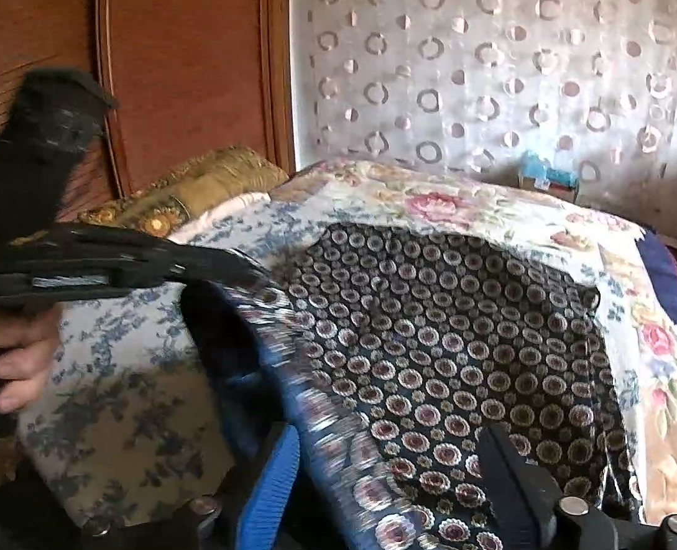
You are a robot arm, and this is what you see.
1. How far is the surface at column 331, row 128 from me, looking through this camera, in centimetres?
233.5 cm
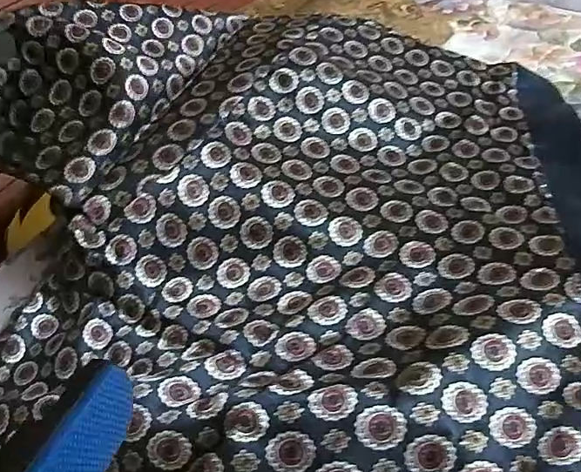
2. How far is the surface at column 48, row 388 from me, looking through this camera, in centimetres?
24.3 cm
